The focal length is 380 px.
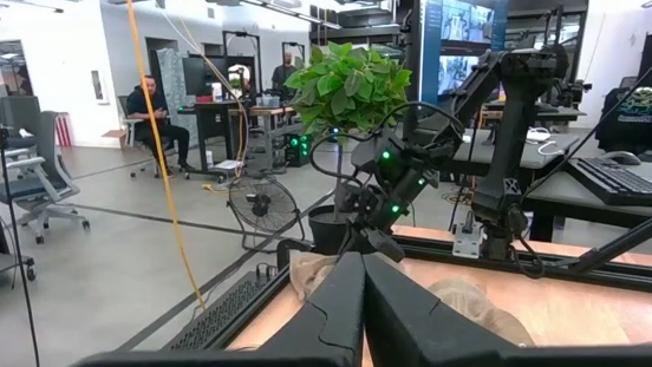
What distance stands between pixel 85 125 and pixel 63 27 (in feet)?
5.040

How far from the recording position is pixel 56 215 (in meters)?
3.425

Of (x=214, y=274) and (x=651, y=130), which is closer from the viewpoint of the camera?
(x=214, y=274)

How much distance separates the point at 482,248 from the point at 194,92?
4.841 meters

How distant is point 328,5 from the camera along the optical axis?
5968 mm

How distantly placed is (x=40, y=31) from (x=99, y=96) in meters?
1.236

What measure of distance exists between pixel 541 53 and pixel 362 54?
296 millimetres

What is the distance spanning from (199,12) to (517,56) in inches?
251.93

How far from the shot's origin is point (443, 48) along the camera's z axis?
126.3 cm

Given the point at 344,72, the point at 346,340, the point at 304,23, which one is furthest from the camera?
the point at 304,23

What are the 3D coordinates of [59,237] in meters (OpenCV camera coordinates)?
(-2.293, 0.467, 3.214)

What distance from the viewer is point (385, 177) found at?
1.949 feet

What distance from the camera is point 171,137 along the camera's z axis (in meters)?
4.970

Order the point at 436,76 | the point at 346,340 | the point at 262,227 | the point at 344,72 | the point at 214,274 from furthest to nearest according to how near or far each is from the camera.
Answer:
the point at 262,227 → the point at 214,274 → the point at 436,76 → the point at 344,72 → the point at 346,340

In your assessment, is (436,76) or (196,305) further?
(196,305)

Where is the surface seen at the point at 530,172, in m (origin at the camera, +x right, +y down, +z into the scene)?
(0.563, -0.029, 1.056)

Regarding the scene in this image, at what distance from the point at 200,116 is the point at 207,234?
2.193 meters

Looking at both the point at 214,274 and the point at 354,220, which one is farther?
the point at 214,274

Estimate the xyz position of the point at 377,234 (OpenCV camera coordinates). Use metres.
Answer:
(0.077, 0.077, 0.575)

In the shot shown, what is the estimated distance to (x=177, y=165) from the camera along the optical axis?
17.079ft

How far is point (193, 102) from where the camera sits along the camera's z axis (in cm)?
497.2

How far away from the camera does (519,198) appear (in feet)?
2.391

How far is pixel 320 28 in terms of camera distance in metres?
6.205
